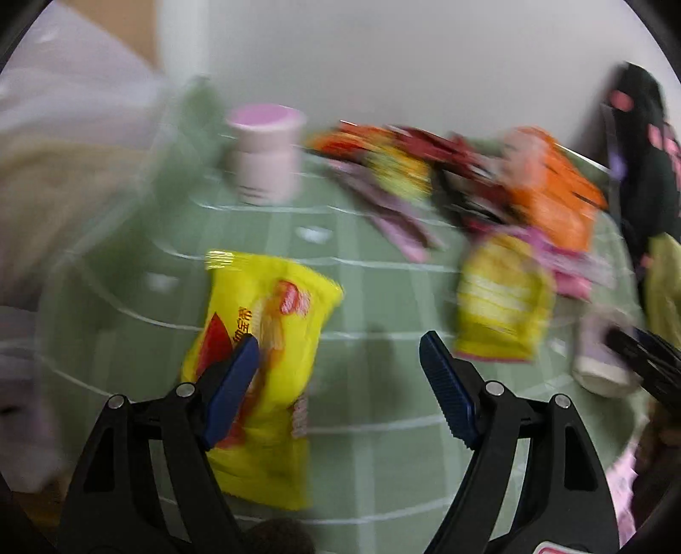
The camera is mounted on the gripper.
- Give an estimate of the distance between the surface at <463, 71> and the surface at <529, 335>.
- 26.2 cm
- What's the camera's distance to the surface at <295, 186>?
- 19.7 cm
- I'd like to know the distance between the surface at <339, 314> and the surface at <116, 271>.
- 12.4 cm
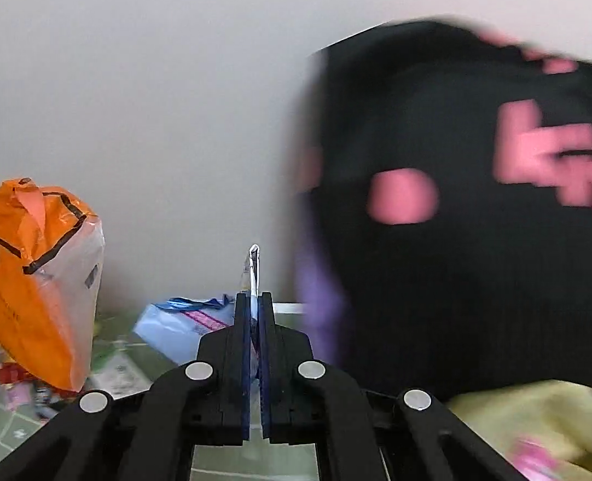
- Give an estimate of the distance between the surface at <128, 167> and the surface at <389, 187>.
- 24.2 cm
- What's the camera's distance to the surface at <520, 97>?
- 20.8 cm
- I'd like to know the distance between the surface at <186, 178> and the surface at <52, 13>.
- 22.4 cm
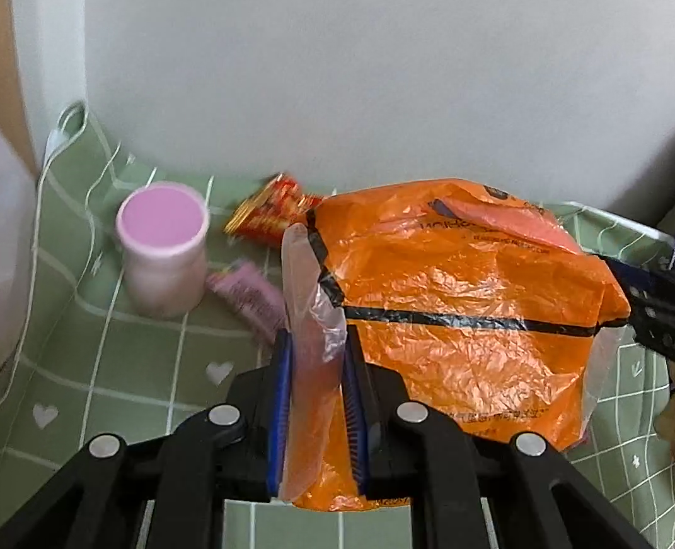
- Give an estimate of the distance between the surface at <135, 228> and the surface at <500, 241>.
- 16.4 cm
- What's the camera's distance to the surface at <173, 234>?
- 17.5 cm
- I'd like to know the distance between the surface at <607, 207> and the surface at <592, 200>.
- 3.5 cm
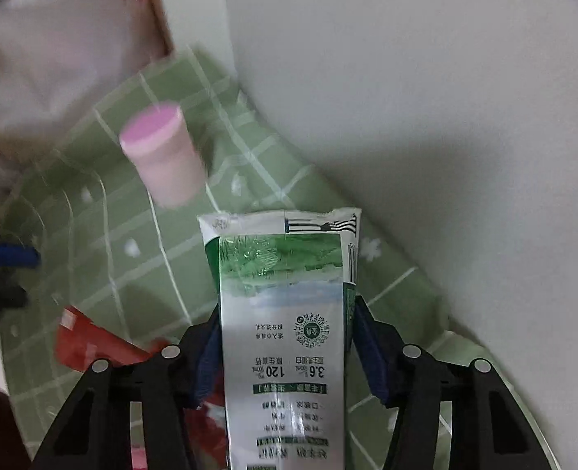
- Give an estimate of the distance between the surface at <77, 263> and the surface at <379, 276>.
- 22.0 cm
- What's the camera's distance to the surface at <402, 255>?
- 12.8 cm
- I'd like to know the distance between the surface at <282, 446> and the surface at <144, 365>.
- 5.6 cm
